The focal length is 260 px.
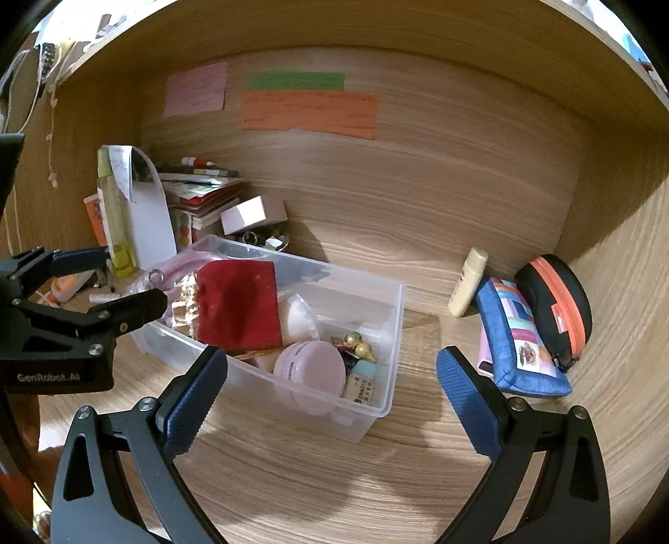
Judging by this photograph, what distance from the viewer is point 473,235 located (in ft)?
1.07

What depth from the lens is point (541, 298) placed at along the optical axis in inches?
8.95

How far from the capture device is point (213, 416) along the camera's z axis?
0.19 m

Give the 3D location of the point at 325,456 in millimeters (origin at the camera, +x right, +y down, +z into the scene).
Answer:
(-3, 144, 177)

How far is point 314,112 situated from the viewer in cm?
29.8

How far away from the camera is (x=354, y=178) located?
33.5 cm

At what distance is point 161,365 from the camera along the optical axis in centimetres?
22.3

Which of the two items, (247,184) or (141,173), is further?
(247,184)

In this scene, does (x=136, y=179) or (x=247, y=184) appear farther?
(x=247, y=184)

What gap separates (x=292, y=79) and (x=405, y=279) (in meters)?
0.34

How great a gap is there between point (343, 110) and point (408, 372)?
331mm

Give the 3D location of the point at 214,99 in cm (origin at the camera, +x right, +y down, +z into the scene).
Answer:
(-18.5, -28.9, 30.9)

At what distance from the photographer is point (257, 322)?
206 millimetres

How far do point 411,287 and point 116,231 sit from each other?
483 mm

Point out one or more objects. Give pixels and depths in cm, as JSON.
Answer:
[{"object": "blue pencil case", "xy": [519, 339], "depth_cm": 21.9}]

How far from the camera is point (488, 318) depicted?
0.896 feet

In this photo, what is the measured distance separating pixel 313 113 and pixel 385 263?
0.24 meters

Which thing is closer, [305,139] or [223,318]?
[223,318]
